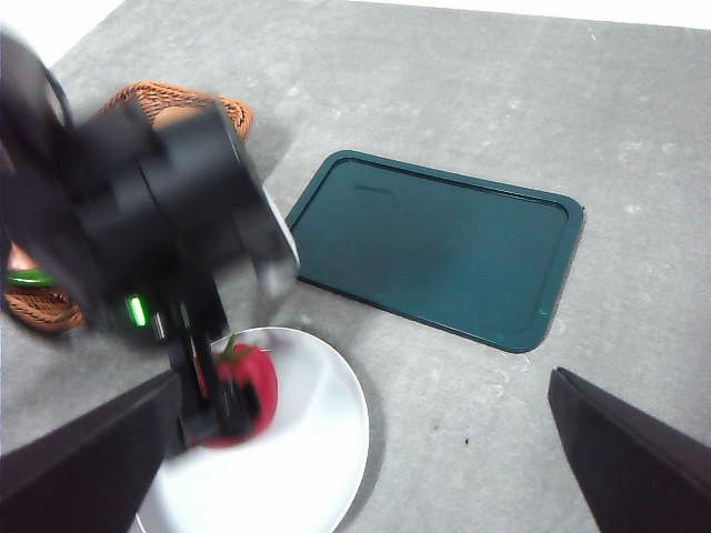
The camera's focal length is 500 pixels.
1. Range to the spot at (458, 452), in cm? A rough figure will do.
36
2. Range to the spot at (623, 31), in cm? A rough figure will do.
58
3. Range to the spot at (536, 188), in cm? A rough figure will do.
48
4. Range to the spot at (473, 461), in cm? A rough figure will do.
36
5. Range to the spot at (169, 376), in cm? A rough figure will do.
12
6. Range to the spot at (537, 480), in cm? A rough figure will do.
34
